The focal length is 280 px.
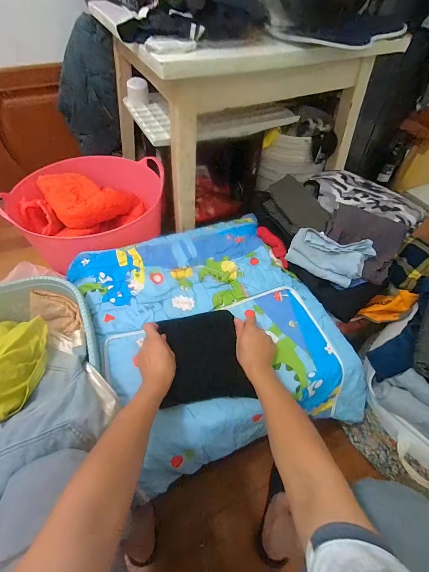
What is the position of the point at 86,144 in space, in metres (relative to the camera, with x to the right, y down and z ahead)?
(-0.559, -0.615, 1.229)

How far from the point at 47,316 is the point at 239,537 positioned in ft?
2.271

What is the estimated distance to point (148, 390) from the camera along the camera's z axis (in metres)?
0.422

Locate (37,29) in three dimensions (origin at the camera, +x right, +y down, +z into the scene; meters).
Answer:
(-0.799, -1.155, 1.287)

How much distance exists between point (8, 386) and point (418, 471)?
2.707 ft

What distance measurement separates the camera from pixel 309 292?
677mm

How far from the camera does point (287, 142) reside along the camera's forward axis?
957 mm

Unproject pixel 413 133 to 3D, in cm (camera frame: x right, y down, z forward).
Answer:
(88.3, -67.5, 129.4)

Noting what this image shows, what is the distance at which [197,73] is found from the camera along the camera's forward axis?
0.589 m

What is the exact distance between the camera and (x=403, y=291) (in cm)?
73.6

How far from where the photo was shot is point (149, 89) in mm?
875

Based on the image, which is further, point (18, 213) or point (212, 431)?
point (18, 213)

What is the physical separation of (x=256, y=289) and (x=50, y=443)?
0.493 metres

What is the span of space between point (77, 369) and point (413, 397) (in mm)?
626

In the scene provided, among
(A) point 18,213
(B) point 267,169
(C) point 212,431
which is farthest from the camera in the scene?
(B) point 267,169

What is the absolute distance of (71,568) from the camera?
0.228m

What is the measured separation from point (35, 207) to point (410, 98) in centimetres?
148.1

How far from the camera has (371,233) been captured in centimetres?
70.8

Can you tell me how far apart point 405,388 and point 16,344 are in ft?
2.517

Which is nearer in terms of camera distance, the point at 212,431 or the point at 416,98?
the point at 212,431

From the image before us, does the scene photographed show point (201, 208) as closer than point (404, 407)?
No

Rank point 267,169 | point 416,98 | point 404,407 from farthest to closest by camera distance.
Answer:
point 416,98
point 267,169
point 404,407

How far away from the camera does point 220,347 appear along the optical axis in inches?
21.95
